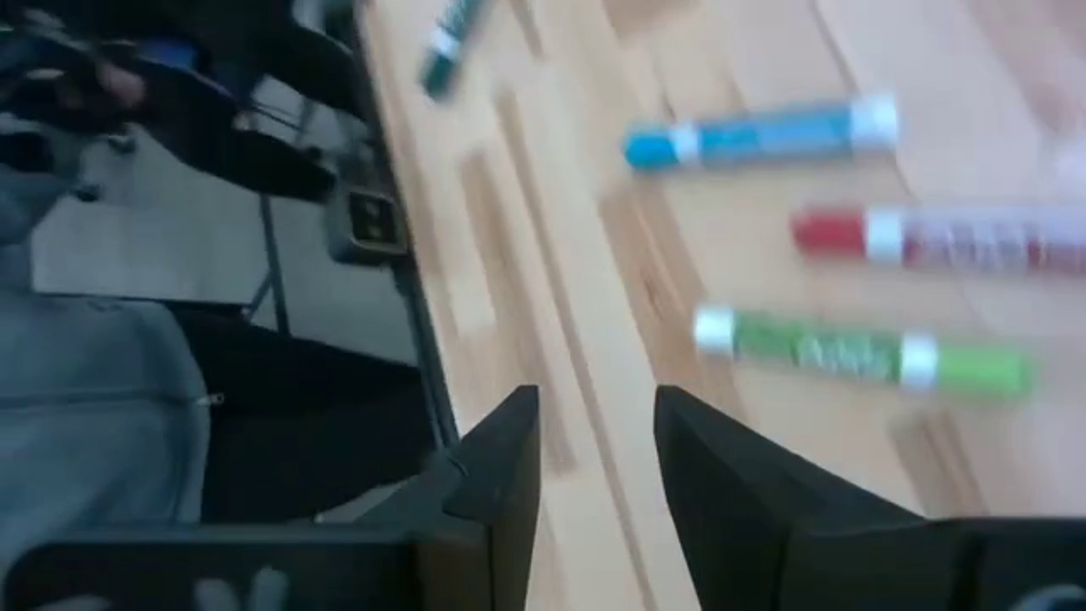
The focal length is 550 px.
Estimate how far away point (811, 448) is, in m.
0.232
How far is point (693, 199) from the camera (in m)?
0.270
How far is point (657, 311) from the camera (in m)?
0.276
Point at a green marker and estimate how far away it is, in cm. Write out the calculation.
Pixel: (857, 355)
Edge pixels: (858, 379), (865, 330)
Apparent size = sqrt((865 - 858)^2 + (379 - 330)^2) = 49 px
Real size: about 2.0 cm
Distance from the camera = focal length * real size / apparent size = 550 * 2.0 / 49 = 22.4 cm
